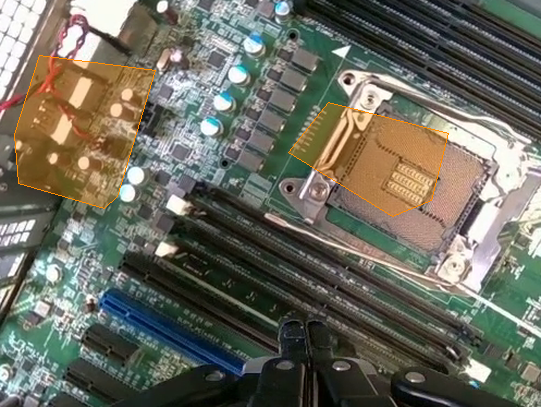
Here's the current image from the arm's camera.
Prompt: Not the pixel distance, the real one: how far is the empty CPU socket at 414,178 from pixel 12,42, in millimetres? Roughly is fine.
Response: 172 millimetres

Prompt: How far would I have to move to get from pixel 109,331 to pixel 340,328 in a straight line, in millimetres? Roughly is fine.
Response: 113 millimetres

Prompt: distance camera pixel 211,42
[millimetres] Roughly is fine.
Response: 200 millimetres

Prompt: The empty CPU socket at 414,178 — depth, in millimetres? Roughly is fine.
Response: 194 millimetres

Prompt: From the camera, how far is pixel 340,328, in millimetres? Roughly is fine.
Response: 198 millimetres

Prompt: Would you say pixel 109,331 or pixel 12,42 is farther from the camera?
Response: Pixel 109,331

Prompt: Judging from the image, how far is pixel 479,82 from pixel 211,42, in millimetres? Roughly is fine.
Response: 122 millimetres

